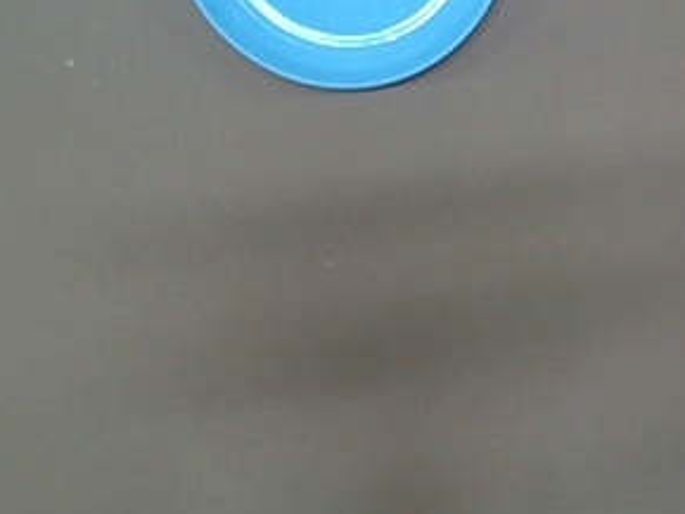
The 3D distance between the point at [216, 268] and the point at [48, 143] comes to 131 millimetres.
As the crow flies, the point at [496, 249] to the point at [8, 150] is 319 millimetres.
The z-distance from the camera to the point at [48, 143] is 616 millimetres.
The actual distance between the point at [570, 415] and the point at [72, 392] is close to 347 millimetres.
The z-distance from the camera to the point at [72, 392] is 674 millimetres.
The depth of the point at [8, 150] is 619 millimetres.
